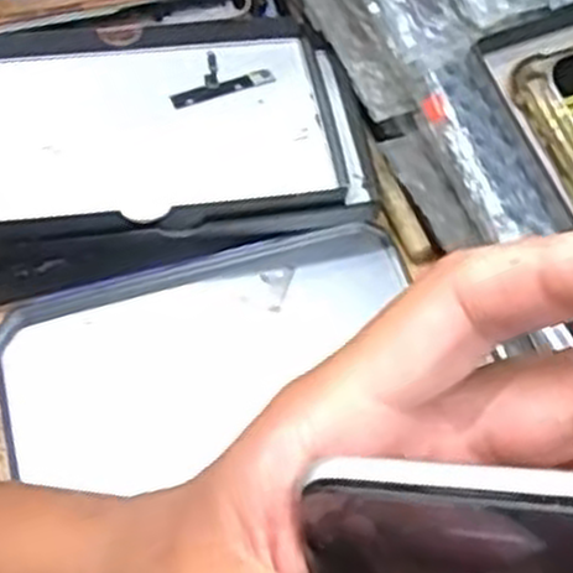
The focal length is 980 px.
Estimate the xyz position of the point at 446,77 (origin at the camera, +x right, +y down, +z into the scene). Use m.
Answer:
(0.060, -0.079, 0.365)

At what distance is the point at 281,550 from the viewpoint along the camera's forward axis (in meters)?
0.215

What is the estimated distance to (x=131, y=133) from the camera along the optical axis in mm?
430

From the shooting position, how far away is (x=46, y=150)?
1.369 feet

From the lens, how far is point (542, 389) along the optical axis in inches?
8.63

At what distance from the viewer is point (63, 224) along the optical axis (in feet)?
1.289

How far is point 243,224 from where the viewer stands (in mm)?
413

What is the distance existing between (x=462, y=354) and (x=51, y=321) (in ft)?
0.826

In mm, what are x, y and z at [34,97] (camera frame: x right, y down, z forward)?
(-113, -84, 428)

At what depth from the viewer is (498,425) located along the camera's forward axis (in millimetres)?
222

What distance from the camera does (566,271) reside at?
19.2 cm

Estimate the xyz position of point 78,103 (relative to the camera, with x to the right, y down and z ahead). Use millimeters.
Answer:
(-93, -82, 432)

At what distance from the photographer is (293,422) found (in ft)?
0.708
